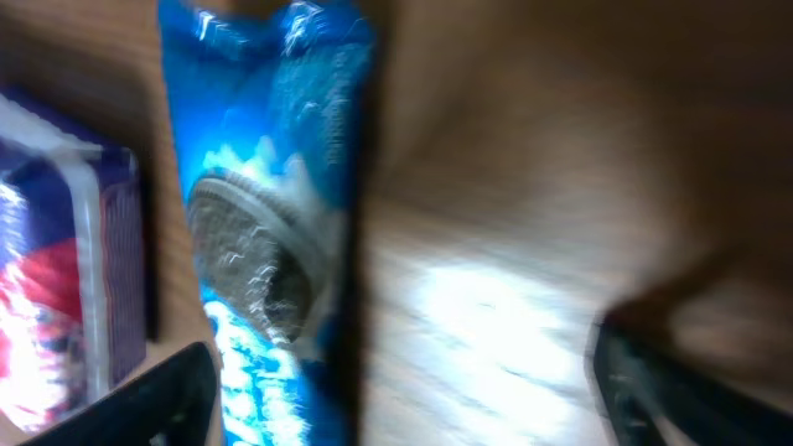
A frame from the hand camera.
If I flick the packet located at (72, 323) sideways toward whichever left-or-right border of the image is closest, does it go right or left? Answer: left
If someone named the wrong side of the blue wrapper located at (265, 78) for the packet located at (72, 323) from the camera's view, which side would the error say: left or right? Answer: right
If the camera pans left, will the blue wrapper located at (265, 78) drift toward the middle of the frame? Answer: yes
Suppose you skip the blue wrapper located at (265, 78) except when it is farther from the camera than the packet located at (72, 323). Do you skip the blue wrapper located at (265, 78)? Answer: yes
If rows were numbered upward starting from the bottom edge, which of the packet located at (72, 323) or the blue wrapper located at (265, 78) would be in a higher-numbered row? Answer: the blue wrapper
